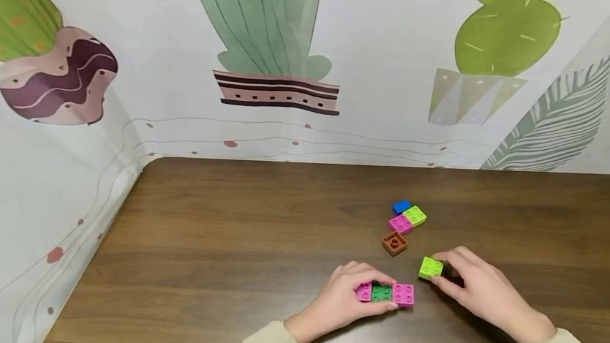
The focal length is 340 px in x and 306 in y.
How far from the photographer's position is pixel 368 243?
587 mm

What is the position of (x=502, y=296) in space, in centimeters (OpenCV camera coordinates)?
(25.7, 18.1, 41.1)

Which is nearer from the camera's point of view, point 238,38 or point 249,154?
point 238,38

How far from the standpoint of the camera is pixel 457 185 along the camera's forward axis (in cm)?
65.8

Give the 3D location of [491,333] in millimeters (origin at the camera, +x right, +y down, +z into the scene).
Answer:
(270, 262, 456)

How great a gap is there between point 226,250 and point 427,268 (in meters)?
0.343

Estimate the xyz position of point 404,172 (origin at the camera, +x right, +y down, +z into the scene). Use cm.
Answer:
(20.6, 0.2, 69.2)

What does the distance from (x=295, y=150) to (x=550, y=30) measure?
46.3 cm

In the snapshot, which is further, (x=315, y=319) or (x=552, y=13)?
(x=315, y=319)

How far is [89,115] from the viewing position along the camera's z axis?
0.572 m

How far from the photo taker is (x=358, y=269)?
1.665 ft

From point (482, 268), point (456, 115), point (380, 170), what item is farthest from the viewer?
point (380, 170)

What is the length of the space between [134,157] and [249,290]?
37.1 centimetres

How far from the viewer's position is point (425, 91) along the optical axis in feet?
1.640

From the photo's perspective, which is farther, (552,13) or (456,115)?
(456,115)

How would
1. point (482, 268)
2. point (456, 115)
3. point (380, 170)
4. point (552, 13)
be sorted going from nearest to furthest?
point (552, 13) → point (482, 268) → point (456, 115) → point (380, 170)

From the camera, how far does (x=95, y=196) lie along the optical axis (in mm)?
622

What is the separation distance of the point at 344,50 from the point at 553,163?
0.483 metres

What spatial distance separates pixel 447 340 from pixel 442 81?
0.417m

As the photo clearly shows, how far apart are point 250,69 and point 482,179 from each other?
0.492 meters

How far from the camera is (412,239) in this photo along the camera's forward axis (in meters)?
0.585

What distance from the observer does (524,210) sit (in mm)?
589

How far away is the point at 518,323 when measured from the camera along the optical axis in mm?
383
